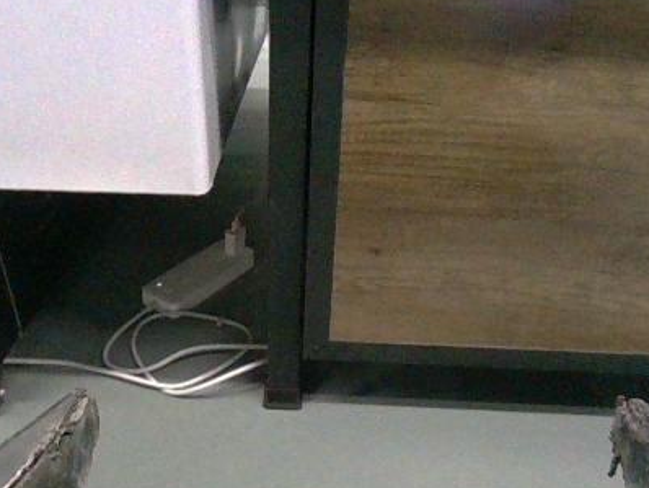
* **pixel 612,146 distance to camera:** 68.4 centimeters
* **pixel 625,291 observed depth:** 76.7 centimeters
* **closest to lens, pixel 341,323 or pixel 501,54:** pixel 501,54
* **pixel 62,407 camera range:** 8.8 centimeters
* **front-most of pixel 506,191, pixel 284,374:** pixel 506,191
